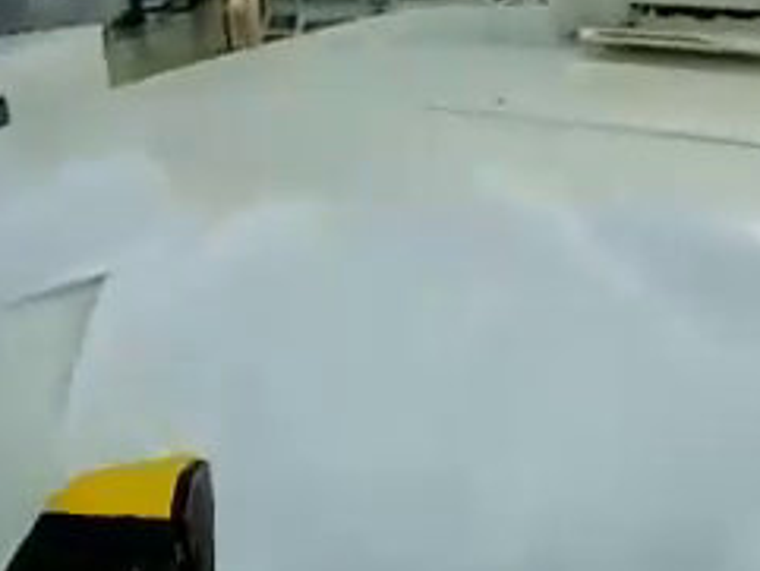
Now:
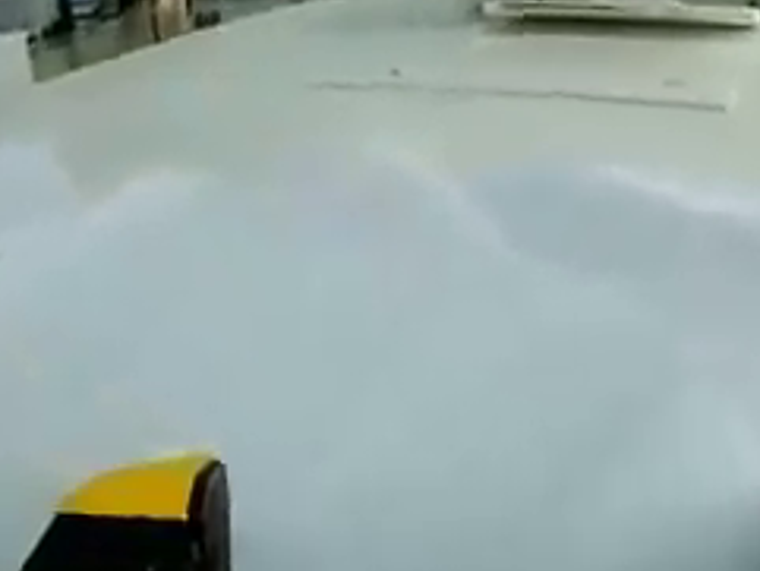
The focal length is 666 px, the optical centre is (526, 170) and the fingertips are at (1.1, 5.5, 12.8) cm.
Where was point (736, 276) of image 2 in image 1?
out of view
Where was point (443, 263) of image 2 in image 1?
[562, 306]
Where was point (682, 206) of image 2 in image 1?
out of view
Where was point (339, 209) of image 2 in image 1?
[454, 245]
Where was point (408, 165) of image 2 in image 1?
[519, 201]
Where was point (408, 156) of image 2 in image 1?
[517, 190]
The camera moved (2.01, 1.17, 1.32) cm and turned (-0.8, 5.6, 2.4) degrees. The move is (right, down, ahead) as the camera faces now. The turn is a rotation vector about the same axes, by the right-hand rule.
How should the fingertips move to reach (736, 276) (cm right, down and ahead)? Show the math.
In image 1: out of view, so can't triangulate
Depth ≈ 19.6 cm
Right of the camera ≈ 6.5 cm
Down from the camera ≈ 3.2 cm
Offset = (right, down, depth) - fingertips = (6.5, 3.2, 19.6) - (1.1, 5.5, 12.8) = (5.4, -2.3, 6.8) cm
Would the fingertips close on that exact spot? no
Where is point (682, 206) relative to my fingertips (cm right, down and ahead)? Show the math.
In image 1: out of view, so can't triangulate
Depth ≈ 24.4 cm
Right of the camera = (x - centre x) · depth / focal length = (682 - 526) · 24.4 / 666 = 5.7 cm
Down from the camera = (y - centre y) · depth / focal length = (206 - 170) · 24.4 / 666 = 1.3 cm
Offset = (right, down, depth) - fingertips = (5.7, 1.3, 24.4) - (1.1, 5.5, 12.8) = (4.6, -4.2, 11.6) cm
Would the fingertips close on that exact spot? no
